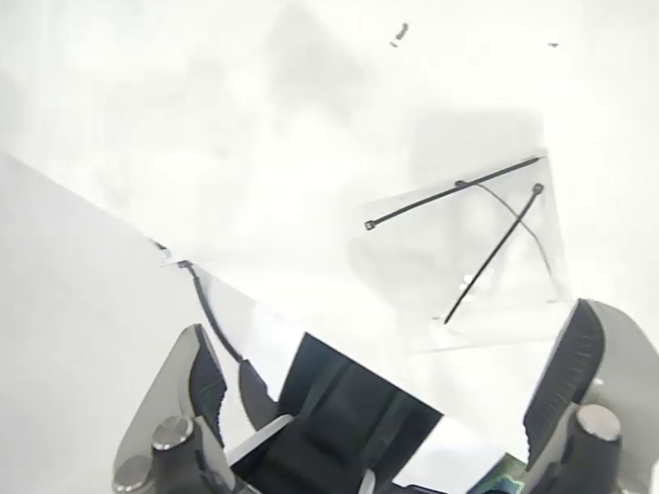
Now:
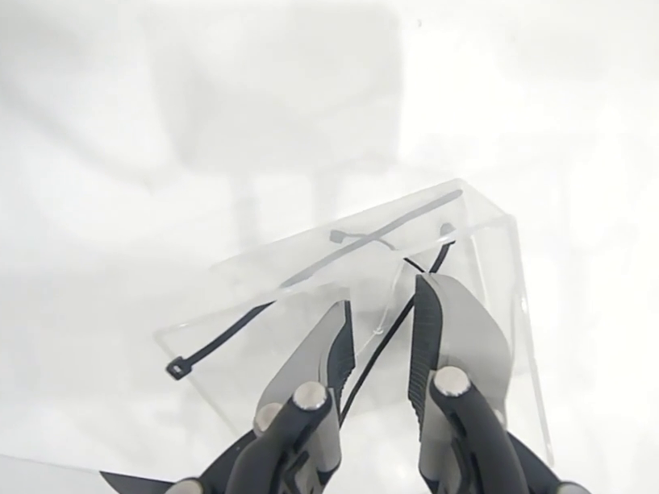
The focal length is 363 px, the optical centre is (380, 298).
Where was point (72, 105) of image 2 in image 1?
[359, 107]
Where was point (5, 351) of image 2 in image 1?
[277, 233]
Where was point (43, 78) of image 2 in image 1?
[352, 94]
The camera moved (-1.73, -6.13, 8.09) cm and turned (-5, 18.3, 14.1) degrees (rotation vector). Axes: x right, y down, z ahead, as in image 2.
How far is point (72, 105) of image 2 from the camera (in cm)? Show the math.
Match in image 1: (359, 107)
Lens distortion: small
Without the rotation = (359, 107) rotated by (5, -18.3, -14.1) degrees = (173, 71)
Shift in x = 173 − 72 = 101 px
Pixels from centre = 173 − 380 = -207 px
Depth = (focal length × move right − pixels from centre × move ahead) / shift = (363 × (-1.73) − (-207) × 8.09) / 101 = (-627.99 − (-1674.63)) / 101 = 1046.64 / 101 = 10.4 cm
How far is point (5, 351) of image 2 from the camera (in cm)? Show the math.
Match in image 1: (277, 233)
Lens distortion: small
Without the rotation = (277, 233) rotated by (5, -18.3, -14.1) degrees = (111, 234)
Shift in y = 234 − 351 = -117 px
Pixels from centre = 234 − 298 = -64 px
Depth = (focal length × move down − pixels from centre × move ahead) / shift = (363 × (-6.13) − (-64) × 8.09) / (-117) = (-2225.19 − (-517.76)) / (-117) = -1707.43 / (-117) = 14.6 cm
